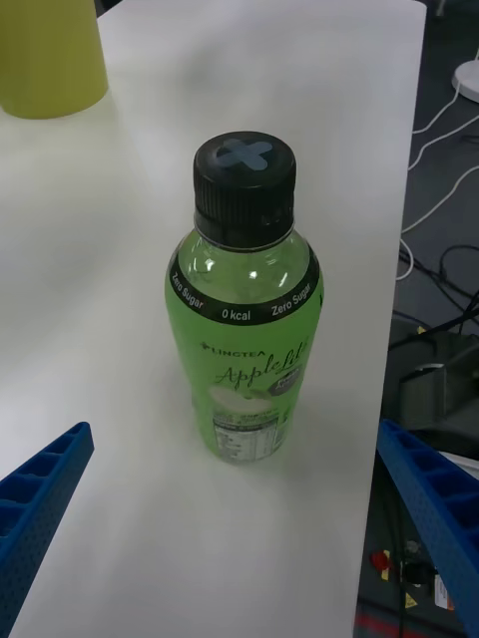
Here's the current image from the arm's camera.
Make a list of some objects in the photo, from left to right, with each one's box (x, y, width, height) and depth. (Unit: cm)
- yellow-green cup: [0, 0, 108, 119]; 48.9 cm
- green plastic bottle: [165, 132, 158, 331]; 12.9 cm
- black cable: [378, 459, 28, 179]; 70.0 cm
- black cable: [388, 308, 91, 44]; 95.2 cm
- black cable: [392, 309, 39, 20]; 125.6 cm
- black cable: [439, 244, 40, 34]; 138.5 cm

